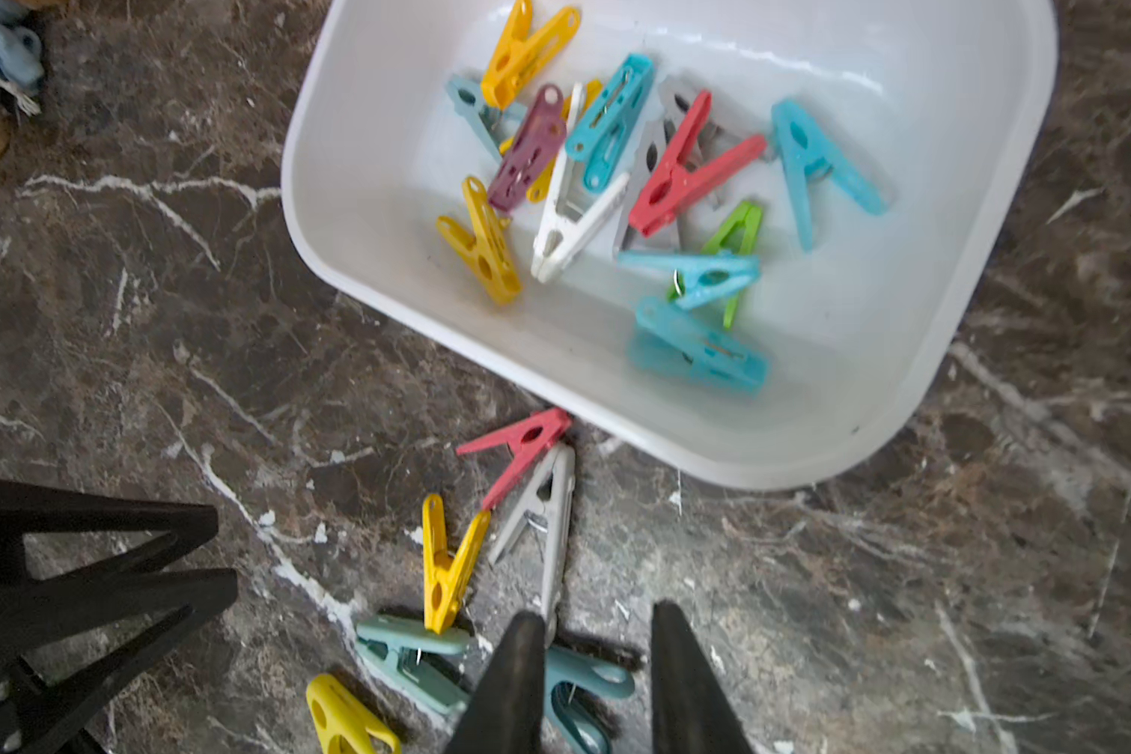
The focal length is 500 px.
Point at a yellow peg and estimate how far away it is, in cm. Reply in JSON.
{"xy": [344, 719], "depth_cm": 24.0}
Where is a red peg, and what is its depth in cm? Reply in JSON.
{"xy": [674, 189], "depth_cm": 19.3}
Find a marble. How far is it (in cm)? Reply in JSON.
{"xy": [1018, 614], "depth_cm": 17.2}
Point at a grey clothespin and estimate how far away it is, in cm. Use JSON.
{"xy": [544, 505], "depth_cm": 21.6}
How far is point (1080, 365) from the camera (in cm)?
17.2
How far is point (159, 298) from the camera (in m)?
0.324
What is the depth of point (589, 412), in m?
0.156
